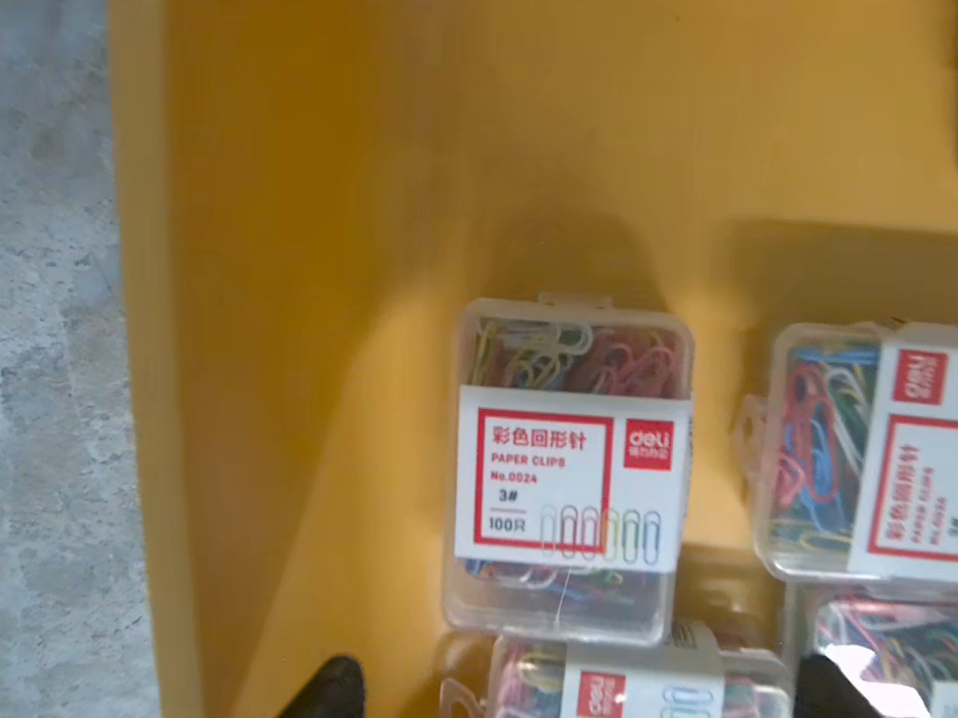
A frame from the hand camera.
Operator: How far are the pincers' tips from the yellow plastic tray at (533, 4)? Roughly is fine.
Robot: approximately 5 in
